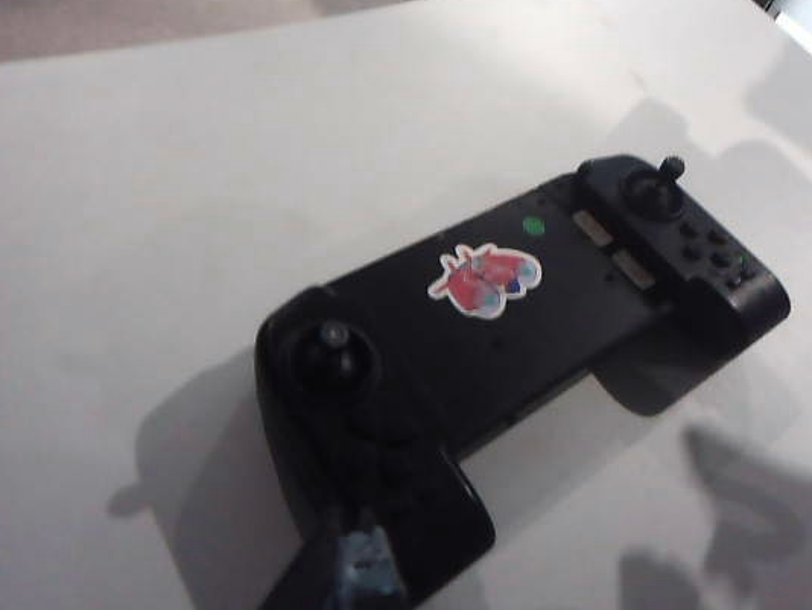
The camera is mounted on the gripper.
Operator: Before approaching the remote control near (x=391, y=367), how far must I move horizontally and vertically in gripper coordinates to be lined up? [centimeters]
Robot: 0.1 centimeters right; 6.8 centimeters down
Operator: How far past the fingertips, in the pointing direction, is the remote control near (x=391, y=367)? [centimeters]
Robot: 12.4 centimeters
